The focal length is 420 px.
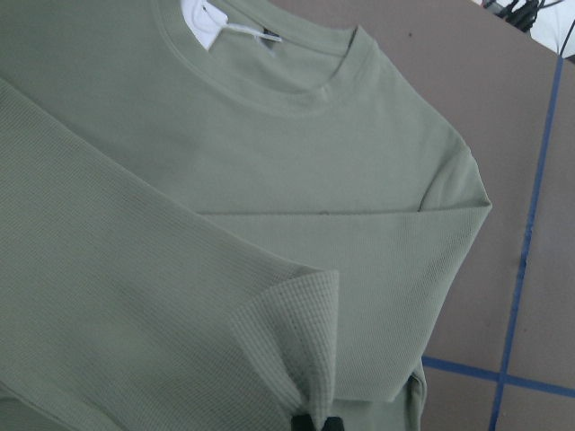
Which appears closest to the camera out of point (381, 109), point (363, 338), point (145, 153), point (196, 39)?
point (145, 153)

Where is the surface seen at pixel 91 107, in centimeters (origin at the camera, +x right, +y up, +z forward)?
(-14.8, 8.4, 31.5)

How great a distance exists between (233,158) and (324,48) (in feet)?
0.47

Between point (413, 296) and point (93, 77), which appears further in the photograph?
point (413, 296)

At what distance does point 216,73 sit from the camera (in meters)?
0.36

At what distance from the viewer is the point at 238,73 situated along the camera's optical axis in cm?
36.4

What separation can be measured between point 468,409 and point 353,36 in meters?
0.40

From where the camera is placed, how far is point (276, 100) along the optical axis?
1.233 feet

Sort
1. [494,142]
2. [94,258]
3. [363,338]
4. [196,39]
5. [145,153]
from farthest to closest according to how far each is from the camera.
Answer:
[494,142], [363,338], [196,39], [145,153], [94,258]

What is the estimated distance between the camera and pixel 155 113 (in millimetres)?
334

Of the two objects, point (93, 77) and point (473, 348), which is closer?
point (93, 77)

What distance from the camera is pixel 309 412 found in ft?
0.53

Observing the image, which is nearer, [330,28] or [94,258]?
[94,258]

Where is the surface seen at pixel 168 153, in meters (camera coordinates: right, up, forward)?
(-0.096, 0.052, 0.336)

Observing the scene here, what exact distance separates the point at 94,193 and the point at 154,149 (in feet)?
0.18

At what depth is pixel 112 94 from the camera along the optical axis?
0.32 meters

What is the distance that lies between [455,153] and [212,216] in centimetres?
27.3

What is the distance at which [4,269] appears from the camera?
287mm

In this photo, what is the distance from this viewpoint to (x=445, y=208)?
438 mm

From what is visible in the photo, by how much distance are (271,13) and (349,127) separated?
0.12m

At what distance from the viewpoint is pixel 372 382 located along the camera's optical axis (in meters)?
0.38

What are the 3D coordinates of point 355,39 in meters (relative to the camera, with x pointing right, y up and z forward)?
(0.066, 0.176, 0.411)

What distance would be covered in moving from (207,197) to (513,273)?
1.152ft
